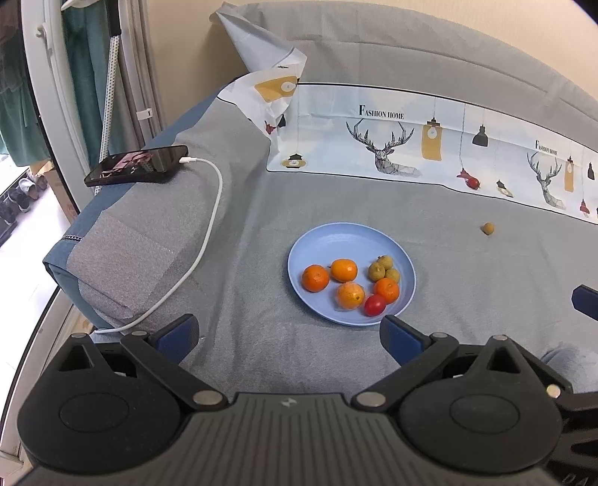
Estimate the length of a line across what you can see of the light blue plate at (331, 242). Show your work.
Physical span ≈ 19.1 cm
Opposite edges: (293, 245), (409, 303)
Apparent span = sqrt((409 - 293)^2 + (303 - 245)^2) = 130 px
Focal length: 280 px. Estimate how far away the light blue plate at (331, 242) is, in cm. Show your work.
Distance = focal length * physical span / apparent span = 280 * 19.1 / 130 = 41.1 cm
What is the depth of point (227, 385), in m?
0.295
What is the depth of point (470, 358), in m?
0.078
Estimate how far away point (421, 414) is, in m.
0.051
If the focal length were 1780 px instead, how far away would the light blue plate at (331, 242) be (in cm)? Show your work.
Distance = focal length * physical span / apparent span = 1780 * 19.1 / 130 = 261.5 cm
